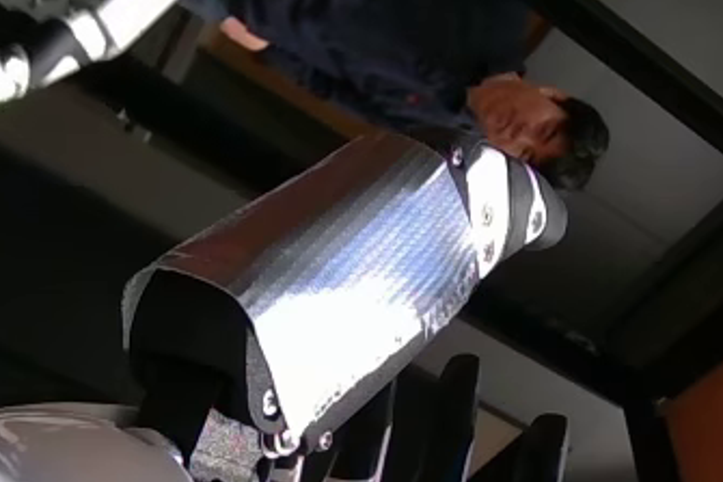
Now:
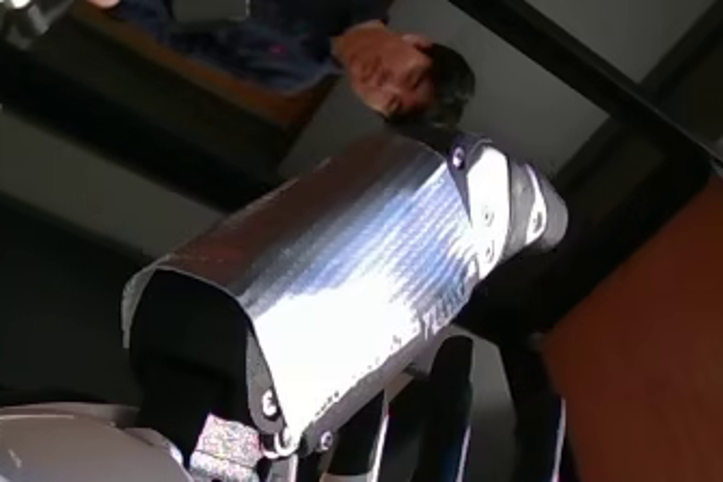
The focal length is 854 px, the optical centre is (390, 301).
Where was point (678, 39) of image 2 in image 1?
out of view
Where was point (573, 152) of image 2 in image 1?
[707, 211]
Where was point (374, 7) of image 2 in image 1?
[511, 58]
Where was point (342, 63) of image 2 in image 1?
[476, 114]
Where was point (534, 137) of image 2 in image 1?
[663, 196]
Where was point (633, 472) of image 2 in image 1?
out of view
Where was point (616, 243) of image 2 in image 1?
out of view
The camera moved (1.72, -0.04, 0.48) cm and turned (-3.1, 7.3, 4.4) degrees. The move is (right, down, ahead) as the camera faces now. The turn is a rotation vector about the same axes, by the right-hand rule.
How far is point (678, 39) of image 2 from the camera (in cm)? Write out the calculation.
In image 1: out of view, so can't triangulate
Depth ≈ 240.1 cm
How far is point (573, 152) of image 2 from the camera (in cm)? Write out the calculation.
In image 1: (707, 211)
Lens distortion: small
Without the rotation = (707, 211) rotated by (3.1, -7.3, -4.4) degrees = (581, 149)
Shift in x = 581 - 573 = 8 px, too small to triangulate
Depth ≈ 251.4 cm
